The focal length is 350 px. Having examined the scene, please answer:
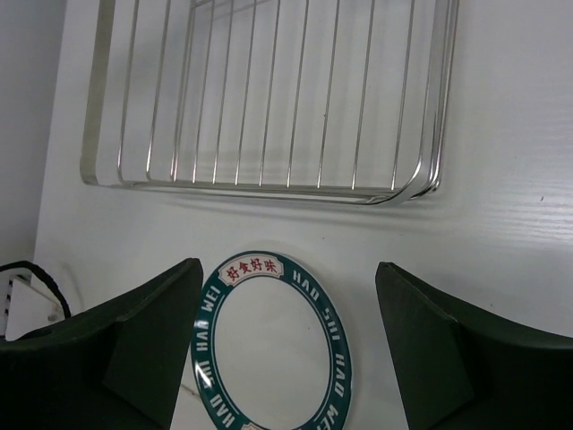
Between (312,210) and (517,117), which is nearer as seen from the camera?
(517,117)

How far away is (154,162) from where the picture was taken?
44.7cm

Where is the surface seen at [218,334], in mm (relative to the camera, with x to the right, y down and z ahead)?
(-73, 114, 347)

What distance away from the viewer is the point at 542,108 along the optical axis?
20.9 centimetres

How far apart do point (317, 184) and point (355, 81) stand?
0.090m

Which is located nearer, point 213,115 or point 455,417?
point 455,417

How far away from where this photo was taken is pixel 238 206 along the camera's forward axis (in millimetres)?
353

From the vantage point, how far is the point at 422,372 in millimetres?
99

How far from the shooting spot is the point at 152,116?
45.8cm

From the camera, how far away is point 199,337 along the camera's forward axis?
353 mm

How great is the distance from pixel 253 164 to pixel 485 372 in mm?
300

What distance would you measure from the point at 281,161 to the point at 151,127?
0.219 meters

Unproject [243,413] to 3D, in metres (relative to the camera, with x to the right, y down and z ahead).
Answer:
(-0.046, 0.178, 0.321)

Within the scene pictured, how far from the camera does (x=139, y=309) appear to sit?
0.091 meters

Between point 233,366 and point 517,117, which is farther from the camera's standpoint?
point 233,366

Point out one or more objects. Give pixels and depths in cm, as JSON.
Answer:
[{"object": "teal plate", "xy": [269, 344], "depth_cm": 31.1}]

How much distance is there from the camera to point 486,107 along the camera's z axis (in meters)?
0.227

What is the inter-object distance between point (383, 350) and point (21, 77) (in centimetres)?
84.9
